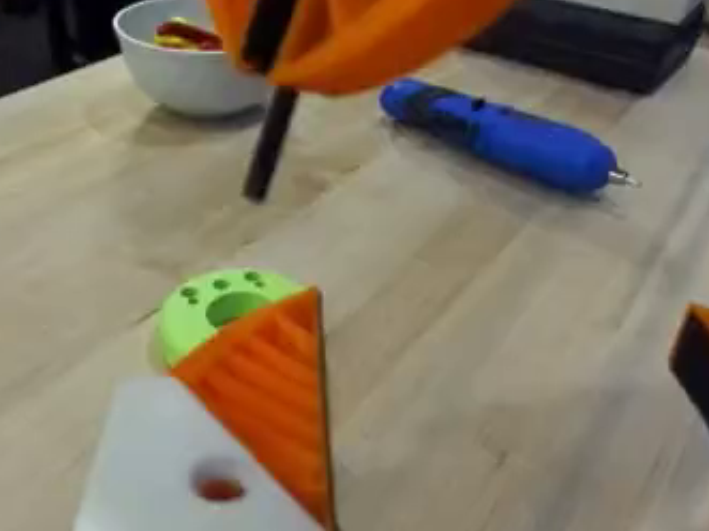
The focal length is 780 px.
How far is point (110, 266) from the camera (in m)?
0.490
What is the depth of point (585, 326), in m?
0.466
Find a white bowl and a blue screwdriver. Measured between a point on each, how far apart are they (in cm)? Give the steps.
White bowl: pixel (189, 80), depth ≈ 61.4 cm
Blue screwdriver: pixel (528, 144), depth ≈ 58.7 cm
Difference across the image ≈ 26.5 cm
Depth difference = 61.4 − 58.7 = 2.7 cm
Total distance = √(difference across the image² + depth difference²) = √(26.5² + 2.7²) = 26.6 cm
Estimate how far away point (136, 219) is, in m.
0.535
